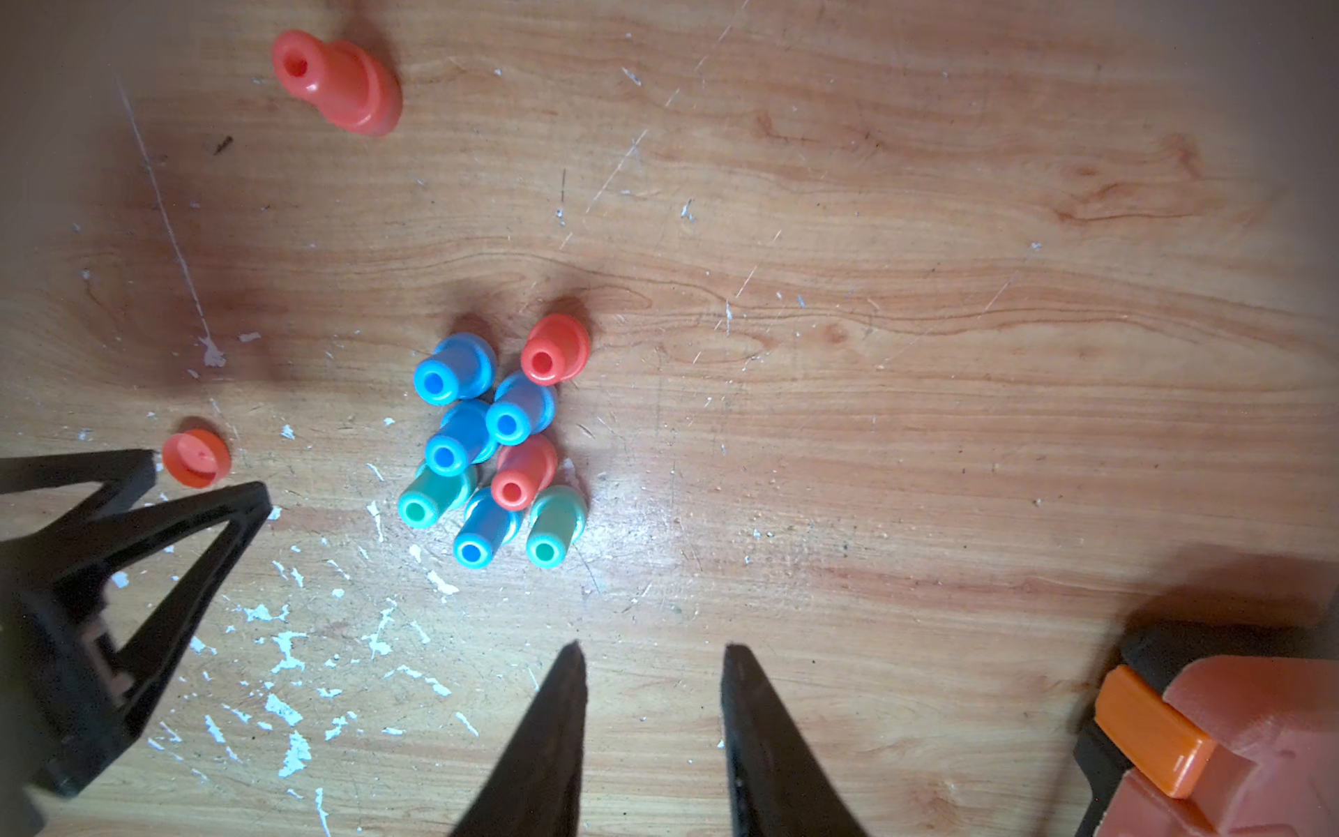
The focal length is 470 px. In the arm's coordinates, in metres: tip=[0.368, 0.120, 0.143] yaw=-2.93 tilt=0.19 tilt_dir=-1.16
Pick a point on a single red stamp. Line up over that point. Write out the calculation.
Single red stamp: pixel (333, 79)
Going straight down, the gripper lands at: (669, 444)
Gap right in the picture ≈ -0.110 m
Gap up in the picture ≈ 0.128 m
Picture right, in the arm's axes = (cos(yaw), sin(yaw)) = (cos(-2.93), sin(-2.93)) = (-0.978, -0.210)
Picture up, in the arm's axes = (-sin(yaw), cos(yaw)) = (0.210, -0.978)
Move = gap right × picture right + gap up × picture up = -0.110 × (-0.978, -0.210) + 0.128 × (0.210, -0.978) = (0.134, -0.102) m
New position = tip + move = (0.368, 0.120) + (0.134, -0.102) = (0.502, 0.018) m
Distance to move = √(0.134² + (-0.102)²) = 0.168 m
Lined up already (within 0.02 m)? 0.168 ≥ 0.02, so no
